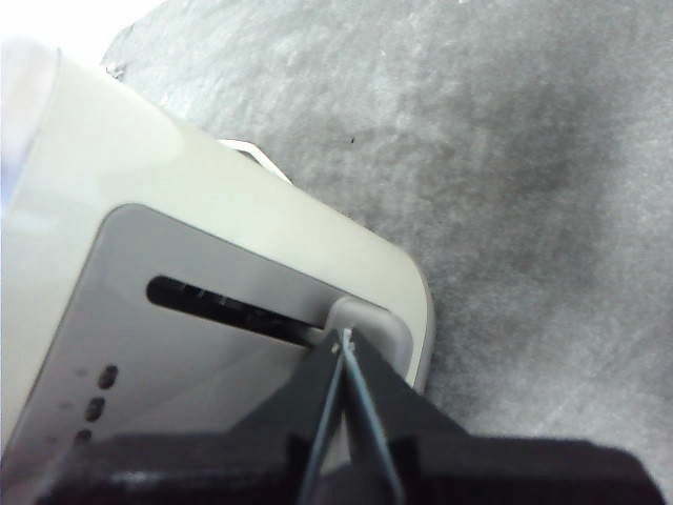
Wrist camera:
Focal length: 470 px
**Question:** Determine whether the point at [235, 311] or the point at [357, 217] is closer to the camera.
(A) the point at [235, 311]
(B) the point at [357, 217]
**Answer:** (A)

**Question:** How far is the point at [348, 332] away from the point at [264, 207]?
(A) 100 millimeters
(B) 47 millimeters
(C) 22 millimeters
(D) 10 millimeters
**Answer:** (B)

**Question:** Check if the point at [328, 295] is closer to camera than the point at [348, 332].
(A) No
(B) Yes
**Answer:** (A)

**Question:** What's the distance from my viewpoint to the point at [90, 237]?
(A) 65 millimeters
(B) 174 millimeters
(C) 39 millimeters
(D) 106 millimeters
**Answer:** (D)

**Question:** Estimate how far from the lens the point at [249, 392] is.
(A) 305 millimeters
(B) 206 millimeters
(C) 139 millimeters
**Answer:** (C)

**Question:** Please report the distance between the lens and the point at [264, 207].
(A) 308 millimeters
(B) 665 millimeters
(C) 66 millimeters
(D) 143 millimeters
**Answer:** (D)

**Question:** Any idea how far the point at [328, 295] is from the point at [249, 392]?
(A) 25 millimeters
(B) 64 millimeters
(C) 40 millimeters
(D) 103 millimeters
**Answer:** (C)

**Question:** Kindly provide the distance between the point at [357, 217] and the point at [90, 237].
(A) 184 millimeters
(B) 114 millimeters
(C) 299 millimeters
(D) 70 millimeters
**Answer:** (A)

